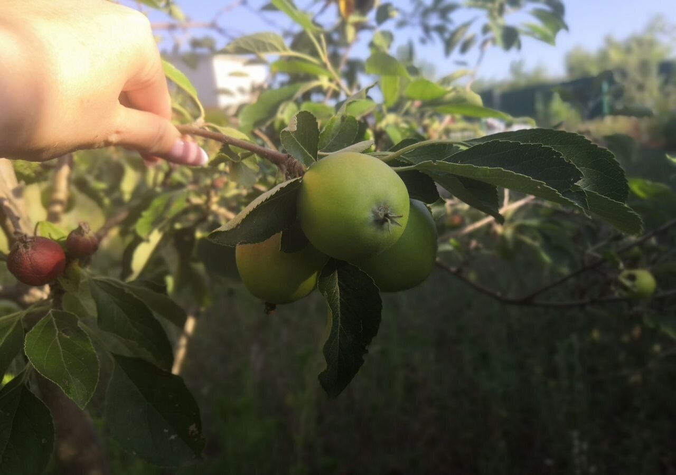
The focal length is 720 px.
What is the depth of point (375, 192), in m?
0.31
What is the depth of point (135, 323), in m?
0.43
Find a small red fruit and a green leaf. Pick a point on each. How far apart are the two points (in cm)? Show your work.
Small red fruit: at (36, 260), depth ~ 39.6 cm
Green leaf: at (516, 165), depth ~ 32.1 cm
Offset in the image plane ~ 24.8 cm
Depth offset = 39.6 - 32.1 = 7.5 cm
Distance = sqrt(offset in the image plane**2 + depth offset**2) = sqrt(24.8**2 + 7.5**2) = 25.9 cm
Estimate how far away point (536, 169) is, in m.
0.32
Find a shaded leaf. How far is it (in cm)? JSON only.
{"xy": [580, 157], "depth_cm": 33.7}
